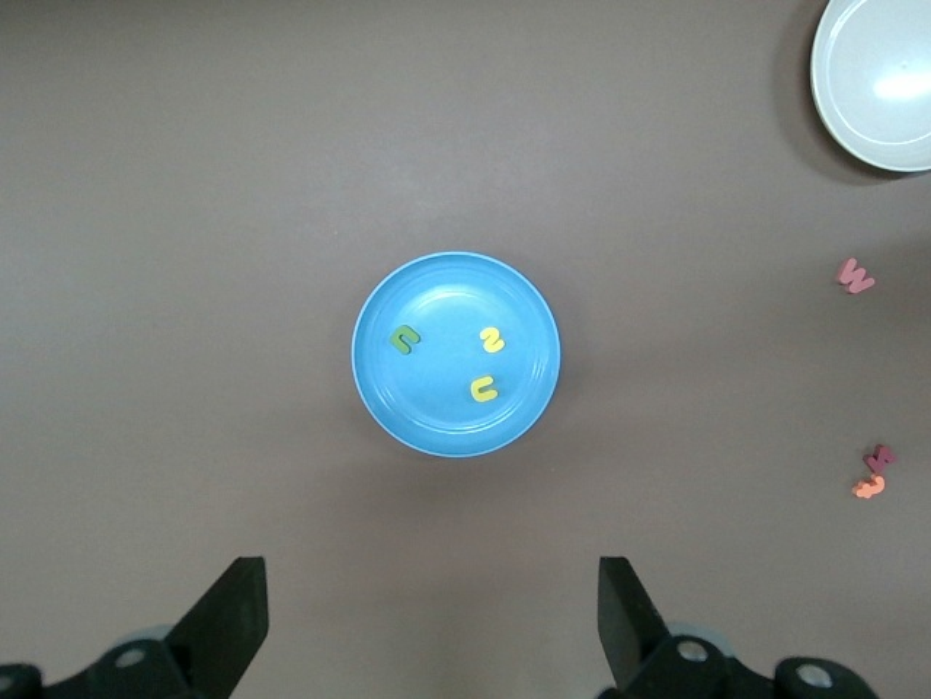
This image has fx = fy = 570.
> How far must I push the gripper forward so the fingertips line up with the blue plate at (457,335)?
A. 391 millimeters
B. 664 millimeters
A
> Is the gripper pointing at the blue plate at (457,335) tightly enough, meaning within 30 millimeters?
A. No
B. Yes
A
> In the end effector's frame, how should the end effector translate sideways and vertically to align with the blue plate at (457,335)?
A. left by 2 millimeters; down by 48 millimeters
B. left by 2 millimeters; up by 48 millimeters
B
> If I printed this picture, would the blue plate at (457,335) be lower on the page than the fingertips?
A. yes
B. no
B
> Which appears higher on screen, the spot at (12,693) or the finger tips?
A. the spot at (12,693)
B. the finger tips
B
